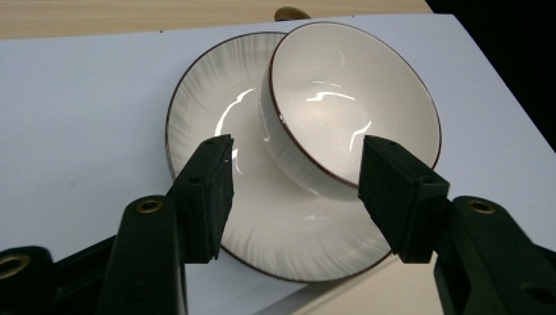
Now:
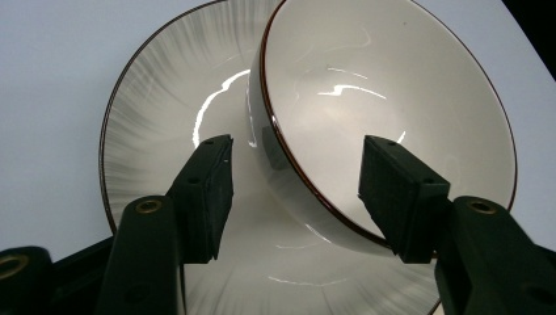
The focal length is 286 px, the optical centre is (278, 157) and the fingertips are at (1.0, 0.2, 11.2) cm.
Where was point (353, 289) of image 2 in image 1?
[340, 237]
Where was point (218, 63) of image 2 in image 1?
[233, 82]
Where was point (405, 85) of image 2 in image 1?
[370, 90]
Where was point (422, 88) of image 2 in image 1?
[382, 92]
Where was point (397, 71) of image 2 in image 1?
[363, 81]
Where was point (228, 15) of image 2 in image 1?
[239, 47]
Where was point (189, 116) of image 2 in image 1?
[214, 121]
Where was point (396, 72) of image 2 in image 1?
[362, 81]
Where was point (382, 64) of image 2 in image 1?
[352, 77]
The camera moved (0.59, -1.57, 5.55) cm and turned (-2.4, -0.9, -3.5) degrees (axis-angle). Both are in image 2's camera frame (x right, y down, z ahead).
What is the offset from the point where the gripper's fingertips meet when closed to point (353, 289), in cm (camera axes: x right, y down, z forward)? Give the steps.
In image 1: (340, 237)
Lens distortion: small
Without the rotation = (340, 237) rotated by (2.4, 0.9, 3.5) degrees = (339, 228)
Disparity in y = 228 - 289 = -61 px
Pixels from centre = 228 - 157 = 71 px
Depth = (focal length · move down - pixels from centre · move ahead) / disparity = (286 · (-1.57) - 71 · 5.55) / (-61) = (-449.02 - 394.05) / (-61) = -843.07 / (-61) = 13.8 cm
Right of the camera = (x - centre x) · depth / focal length = (353 - 278) · 13.8 / 286 = 3.6 cm
Down from the camera = (y - centre y) · depth / focal length = (289 - 157) · 13.8 / 286 = 6.4 cm
Offset = (right, down, depth) - fingertips = (3.6, 6.4, 13.8) - (1.0, 0.2, 11.2) = (2.6, 6.2, 2.6) cm
Between the fingers? no
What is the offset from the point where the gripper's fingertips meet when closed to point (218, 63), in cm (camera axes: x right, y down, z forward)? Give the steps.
In image 1: (233, 82)
Lens distortion: small
Without the rotation = (233, 82) rotated by (2.4, 0.9, 3.5) degrees = (242, 67)
Disparity in x = 242 - 218 = 24 px
Pixels from centre = 242 - 278 = -36 px
Depth = (focal length · move right - pixels from centre · move ahead) / disparity = (286 · 0.59 - (-36) · 5.55) / 24 = (168.74 - (-199.8)) / 24 = 368.54 / 24 = 15.4 cm
Right of the camera = (x - centre x) · depth / focal length = (218 - 278) · 15.4 / 286 = -3.2 cm
Down from the camera = (y - centre y) · depth / focal length = (63 - 157) · 15.4 / 286 = -5.1 cm
Offset = (right, down, depth) - fingertips = (-3.2, -5.1, 15.4) - (1.0, 0.2, 11.2) = (-4.2, -5.3, 4.2) cm
Between the fingers? no
